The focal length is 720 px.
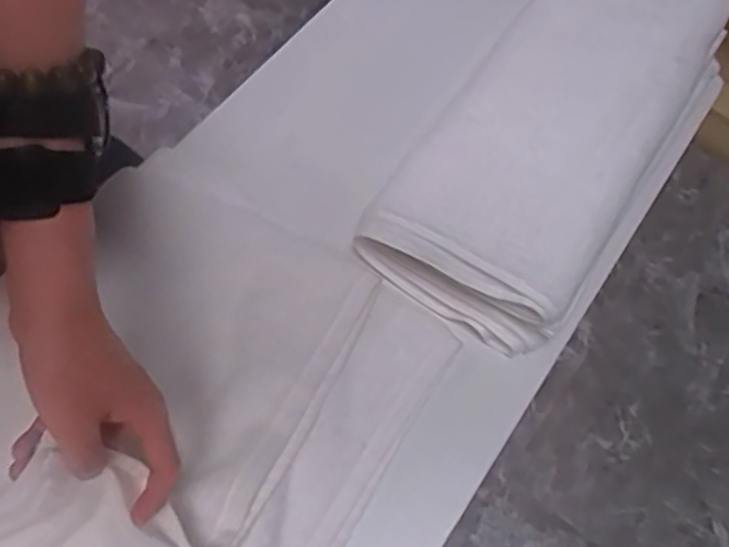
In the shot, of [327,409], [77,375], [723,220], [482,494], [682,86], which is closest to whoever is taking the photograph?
[77,375]

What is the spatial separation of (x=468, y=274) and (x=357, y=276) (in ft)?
0.308

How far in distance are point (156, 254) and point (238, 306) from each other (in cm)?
8.3

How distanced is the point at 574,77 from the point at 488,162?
12.7cm

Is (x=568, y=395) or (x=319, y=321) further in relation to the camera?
(x=568, y=395)

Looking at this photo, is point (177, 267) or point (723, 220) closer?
point (177, 267)

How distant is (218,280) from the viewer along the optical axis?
0.601 m

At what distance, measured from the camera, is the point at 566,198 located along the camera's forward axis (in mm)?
583

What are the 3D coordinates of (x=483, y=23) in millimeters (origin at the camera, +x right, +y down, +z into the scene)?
(117, -246, 693)

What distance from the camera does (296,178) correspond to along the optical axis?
0.641 metres

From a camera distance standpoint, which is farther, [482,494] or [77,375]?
[482,494]

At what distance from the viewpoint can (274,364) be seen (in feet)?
1.883

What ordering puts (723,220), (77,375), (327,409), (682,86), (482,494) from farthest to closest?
(723,220) → (482,494) → (682,86) → (327,409) → (77,375)

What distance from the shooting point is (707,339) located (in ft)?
4.634

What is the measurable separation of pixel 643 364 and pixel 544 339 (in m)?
0.906

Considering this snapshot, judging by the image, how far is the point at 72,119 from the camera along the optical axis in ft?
1.220

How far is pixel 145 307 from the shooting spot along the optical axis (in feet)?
1.908

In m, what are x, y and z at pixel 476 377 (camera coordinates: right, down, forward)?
(0.097, 0.089, 0.616)

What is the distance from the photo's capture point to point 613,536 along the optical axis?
125.5 centimetres

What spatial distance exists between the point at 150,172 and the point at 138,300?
0.425 feet

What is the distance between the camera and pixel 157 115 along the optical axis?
1588 mm

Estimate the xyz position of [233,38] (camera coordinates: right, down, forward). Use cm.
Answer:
(-31.0, -55.8, 170.0)

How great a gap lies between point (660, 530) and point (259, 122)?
1.052 metres
